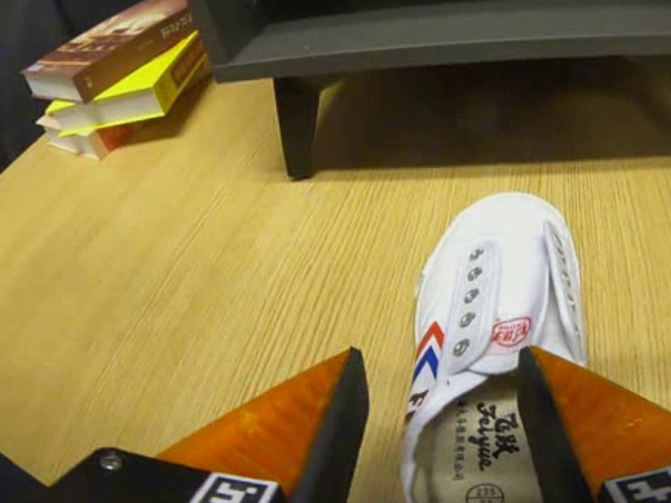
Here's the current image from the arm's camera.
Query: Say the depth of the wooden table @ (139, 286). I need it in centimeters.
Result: 37.0cm
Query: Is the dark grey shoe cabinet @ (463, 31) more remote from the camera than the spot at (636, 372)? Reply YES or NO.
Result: YES
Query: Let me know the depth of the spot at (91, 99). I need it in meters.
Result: 0.472m
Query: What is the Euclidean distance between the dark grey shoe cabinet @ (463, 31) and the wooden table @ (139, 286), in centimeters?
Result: 31.2cm
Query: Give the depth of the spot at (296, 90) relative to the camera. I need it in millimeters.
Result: 355mm
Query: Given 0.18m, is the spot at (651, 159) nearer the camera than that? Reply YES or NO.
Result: NO
